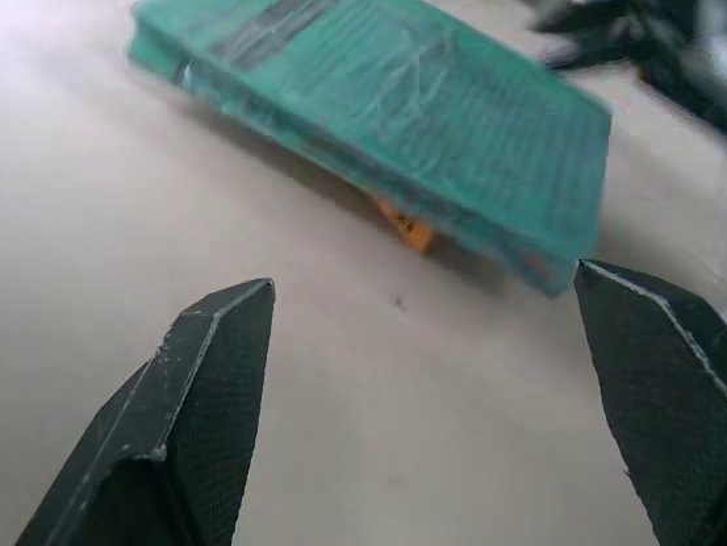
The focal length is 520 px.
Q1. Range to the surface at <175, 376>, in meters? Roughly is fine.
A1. I'd say 0.07 m.

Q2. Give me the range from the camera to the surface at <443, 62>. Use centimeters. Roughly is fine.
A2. About 31 cm from the camera.

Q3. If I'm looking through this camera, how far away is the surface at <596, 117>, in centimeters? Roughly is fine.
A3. It's 32 cm away.

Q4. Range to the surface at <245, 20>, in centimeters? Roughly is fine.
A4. It's 27 cm away.

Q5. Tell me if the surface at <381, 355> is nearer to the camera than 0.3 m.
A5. Yes

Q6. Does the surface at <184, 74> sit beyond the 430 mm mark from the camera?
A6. No

